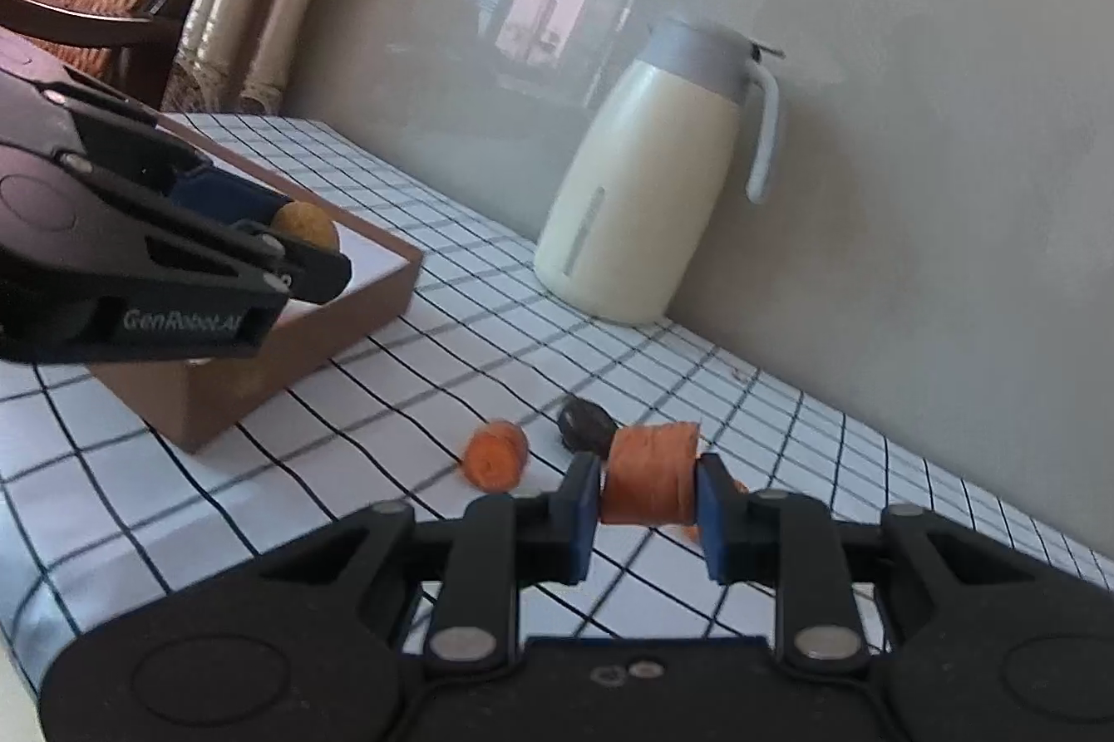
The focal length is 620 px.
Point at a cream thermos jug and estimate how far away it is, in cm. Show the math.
Location: (637, 196)
Endpoints: (600, 315), (741, 34)
Apparent size = √((741 - 600)² + (315 - 34)²) = 314 px
Actual size ≈ 26.6 cm
Depth = focal length · actual size / apparent size = 620 · 26.6 / 314 = 52.5 cm
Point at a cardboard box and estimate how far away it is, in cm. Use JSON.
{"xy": [189, 402], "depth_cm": 19.0}
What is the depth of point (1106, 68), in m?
0.444
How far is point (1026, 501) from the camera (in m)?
0.539
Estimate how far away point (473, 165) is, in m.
0.681
